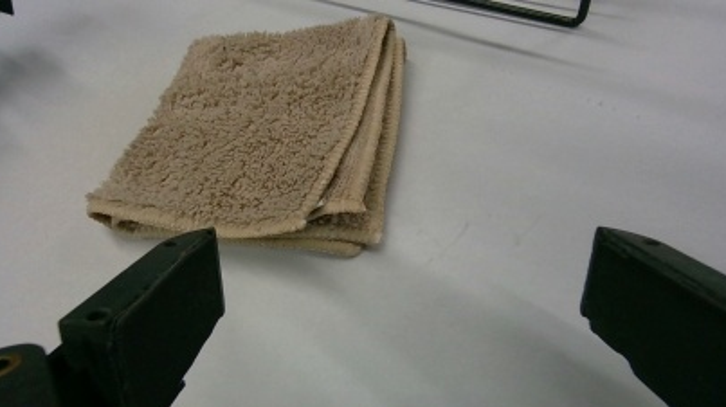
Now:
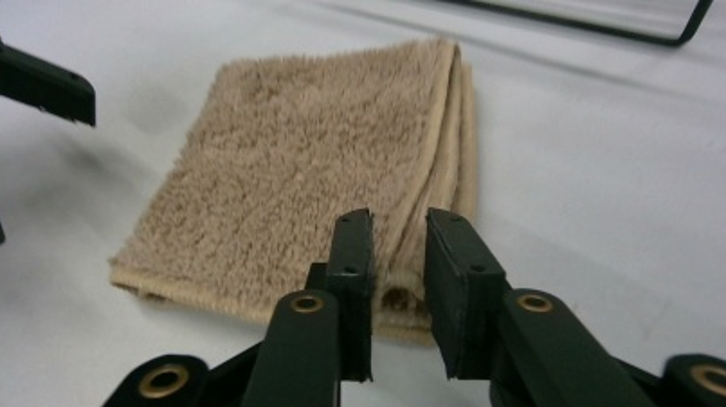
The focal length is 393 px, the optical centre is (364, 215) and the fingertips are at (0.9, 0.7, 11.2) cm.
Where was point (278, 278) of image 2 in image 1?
[227, 202]
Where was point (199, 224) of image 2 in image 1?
[165, 166]
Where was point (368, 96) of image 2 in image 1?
[315, 63]
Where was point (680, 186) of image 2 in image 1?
[562, 133]
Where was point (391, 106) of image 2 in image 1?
[332, 70]
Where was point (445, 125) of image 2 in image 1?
[375, 84]
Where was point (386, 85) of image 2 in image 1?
[330, 54]
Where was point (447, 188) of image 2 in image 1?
[373, 135]
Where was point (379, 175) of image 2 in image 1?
[318, 125]
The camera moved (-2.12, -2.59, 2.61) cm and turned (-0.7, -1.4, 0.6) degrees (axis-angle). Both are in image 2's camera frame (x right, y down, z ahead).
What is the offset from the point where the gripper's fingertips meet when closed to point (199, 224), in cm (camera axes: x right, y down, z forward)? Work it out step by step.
In image 1: (165, 166)
Lens distortion: small
With the camera's turn undone = (165, 166) rotated by (0.7, 1.4, -0.6) degrees = (176, 164)
Shift in y = 164 − 224 = -60 px
Pixels from centre = 164 − 215 = -51 px
Depth = (focal length × move down − pixels from centre × move ahead) / shift = (393 × (-2.59) − (-51) × 2.61) / (-60) = (-1017.87 − (-133.11)) / (-60) = -884.76 / (-60) = 14.7 cm
Right of the camera = (x − centre x) × depth / focal length = (199 − 364) × 14.7 / 393 = -6.2 cm
Down from the camera = (y − centre y) × depth / focal length = (224 − 215) × 14.7 / 393 = 0.3 cm
From the fingertips = (right, down, depth) − fingertips = (-6.2, 0.3, 14.7) − (0.9, 0.7, 11.2) = (-7.1, -0.4, 3.5) cm
Is that point where the fingertips would close? no
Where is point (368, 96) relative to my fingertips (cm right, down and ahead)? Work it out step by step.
In image 1: (315, 63)
Lens distortion: small
With the camera's turn undone = (315, 63) rotated by (0.7, 1.4, -0.6) degrees = (323, 58)
Shift in x = 323 − 368 = -45 px
Pixels from centre = 323 − 364 = -41 px
Depth = (focal length × move right − pixels from centre × move ahead) / shift = (393 × (-2.12) − (-41) × 2.61) / (-45) = (-833.16 − (-107.01)) / (-45) = -726.15 / (-45) = 16.1 cm
Right of the camera = (x − centre x) × depth / focal length = (368 − 364) × 16.1 / 393 = 0.2 cm
Down from the camera = (y − centre y) × depth / focal length = (96 − 215) × 16.1 / 393 = -4.9 cm
From the fingertips = (right, down, depth) − fingertips = (0.2, -4.9, 16.1) − (0.9, 0.7, 11.2) = (-0.7, -5.6, 4.9) cm
Is that point where the fingertips would close? no
